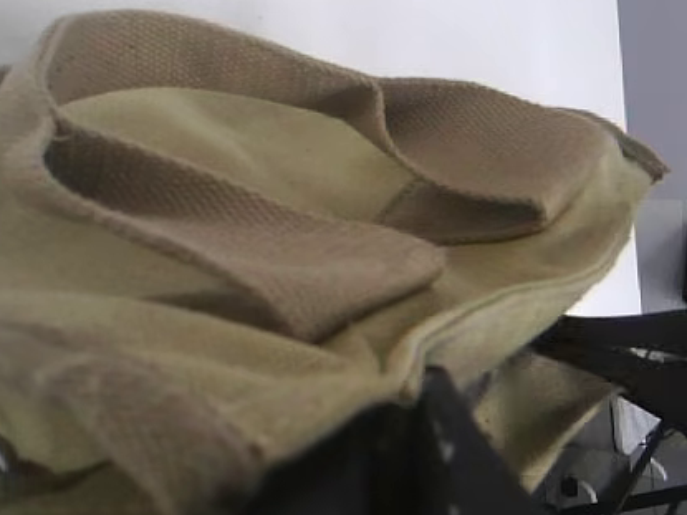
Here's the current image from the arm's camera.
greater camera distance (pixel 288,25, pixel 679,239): pixel 679,239
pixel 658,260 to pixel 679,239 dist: 99 mm
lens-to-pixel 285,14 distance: 371 mm
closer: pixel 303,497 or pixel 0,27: pixel 303,497
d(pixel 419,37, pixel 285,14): 111 mm
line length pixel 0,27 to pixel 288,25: 138 mm
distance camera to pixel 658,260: 1343 mm
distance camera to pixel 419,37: 456 mm
